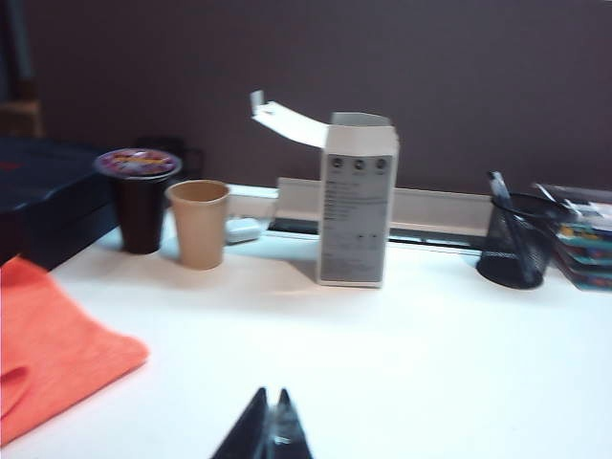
Prompt: fingertips—the orange cloth located at (52,349) distance in centimeters?
Response: The orange cloth located at (52,349) is 36.2 cm away.

